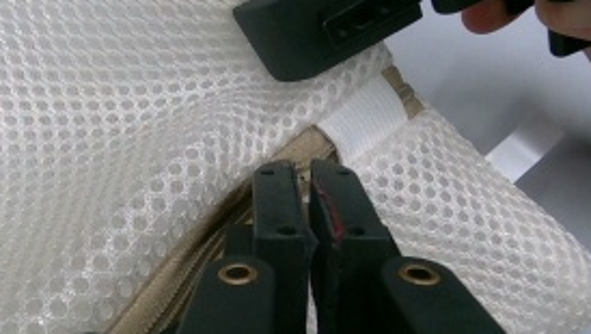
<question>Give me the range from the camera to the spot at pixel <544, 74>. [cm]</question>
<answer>22.1 cm</answer>
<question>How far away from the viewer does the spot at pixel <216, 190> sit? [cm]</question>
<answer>11.1 cm</answer>
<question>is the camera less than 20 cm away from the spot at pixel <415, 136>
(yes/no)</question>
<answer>yes</answer>
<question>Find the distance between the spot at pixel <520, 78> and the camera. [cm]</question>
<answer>21.5 cm</answer>
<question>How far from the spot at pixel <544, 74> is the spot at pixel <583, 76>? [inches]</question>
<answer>0.9 in</answer>
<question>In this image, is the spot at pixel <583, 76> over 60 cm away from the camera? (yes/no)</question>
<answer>no</answer>
